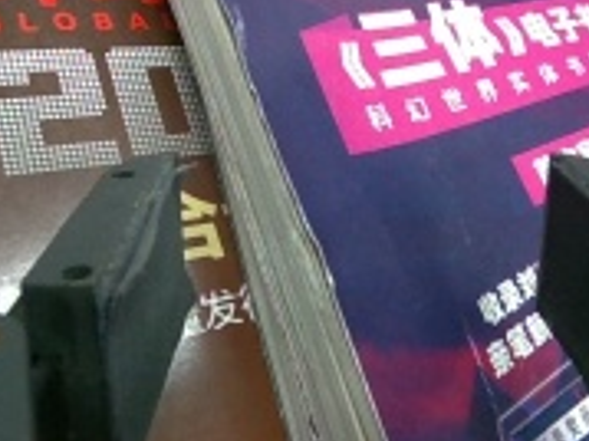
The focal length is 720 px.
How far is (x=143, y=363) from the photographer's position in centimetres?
7.6

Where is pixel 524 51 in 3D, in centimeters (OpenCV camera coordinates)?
(4.8, -3.6, 14.7)

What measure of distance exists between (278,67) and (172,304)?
0.044 m

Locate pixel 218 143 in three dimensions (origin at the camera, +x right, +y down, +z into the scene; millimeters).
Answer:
(-12, -13, 118)

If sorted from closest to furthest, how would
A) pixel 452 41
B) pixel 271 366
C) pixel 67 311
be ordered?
pixel 67 311
pixel 271 366
pixel 452 41

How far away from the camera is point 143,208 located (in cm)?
8.0

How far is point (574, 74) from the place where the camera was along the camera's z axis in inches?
5.94

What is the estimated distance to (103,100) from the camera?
118 millimetres

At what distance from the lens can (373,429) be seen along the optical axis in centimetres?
9.3

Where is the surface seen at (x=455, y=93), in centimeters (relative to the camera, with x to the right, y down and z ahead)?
(3.0, -2.4, 13.1)

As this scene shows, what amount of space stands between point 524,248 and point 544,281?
0.016 metres

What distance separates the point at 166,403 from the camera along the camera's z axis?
0.103 metres

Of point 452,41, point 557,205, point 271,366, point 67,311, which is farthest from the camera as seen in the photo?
point 452,41

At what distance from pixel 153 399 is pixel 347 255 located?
0.035m

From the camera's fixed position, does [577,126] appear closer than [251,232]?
No

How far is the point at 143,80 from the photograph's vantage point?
123 millimetres

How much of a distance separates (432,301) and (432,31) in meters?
0.057

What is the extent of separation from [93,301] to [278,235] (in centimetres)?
4.3

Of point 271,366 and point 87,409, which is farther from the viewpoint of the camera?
point 271,366

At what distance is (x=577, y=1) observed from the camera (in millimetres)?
165

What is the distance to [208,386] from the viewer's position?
0.348ft

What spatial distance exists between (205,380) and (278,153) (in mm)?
35
